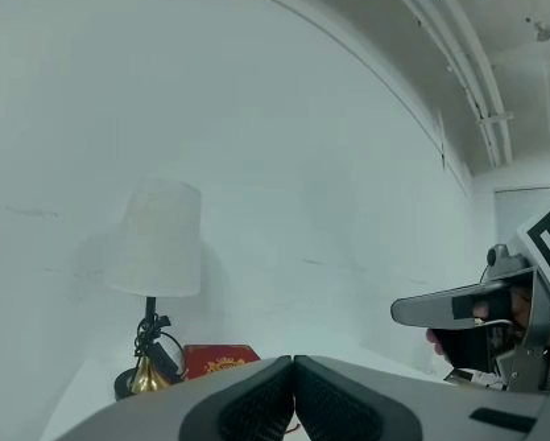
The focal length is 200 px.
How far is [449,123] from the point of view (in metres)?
1.67

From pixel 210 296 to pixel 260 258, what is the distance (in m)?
0.16

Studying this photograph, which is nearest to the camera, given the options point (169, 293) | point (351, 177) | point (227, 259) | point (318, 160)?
point (169, 293)

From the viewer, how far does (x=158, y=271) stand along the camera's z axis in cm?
24.7

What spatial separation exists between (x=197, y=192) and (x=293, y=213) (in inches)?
12.68

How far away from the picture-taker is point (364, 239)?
721 mm

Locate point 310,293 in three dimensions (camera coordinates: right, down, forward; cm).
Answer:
(10.9, 22.3, 57.4)

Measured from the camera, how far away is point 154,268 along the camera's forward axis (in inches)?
9.65

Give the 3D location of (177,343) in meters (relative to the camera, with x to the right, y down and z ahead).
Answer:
(-0.190, 0.223, 0.308)

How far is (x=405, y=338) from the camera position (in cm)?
82.1

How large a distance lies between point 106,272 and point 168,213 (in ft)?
0.79

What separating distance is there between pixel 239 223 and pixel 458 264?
6.369 ft

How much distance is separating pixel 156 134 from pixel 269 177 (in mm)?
306

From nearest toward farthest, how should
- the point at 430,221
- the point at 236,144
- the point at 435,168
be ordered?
the point at 236,144
the point at 430,221
the point at 435,168

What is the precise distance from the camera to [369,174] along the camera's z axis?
2.587 feet

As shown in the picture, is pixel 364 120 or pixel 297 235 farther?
pixel 364 120

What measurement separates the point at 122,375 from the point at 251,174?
538mm

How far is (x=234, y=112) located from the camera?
54.0 centimetres

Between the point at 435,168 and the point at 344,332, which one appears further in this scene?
the point at 435,168

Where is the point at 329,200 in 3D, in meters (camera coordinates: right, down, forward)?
(0.179, -0.071, 0.659)

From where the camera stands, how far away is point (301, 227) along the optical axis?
591 millimetres

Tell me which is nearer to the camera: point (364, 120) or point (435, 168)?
point (364, 120)

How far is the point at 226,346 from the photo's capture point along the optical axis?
424 mm
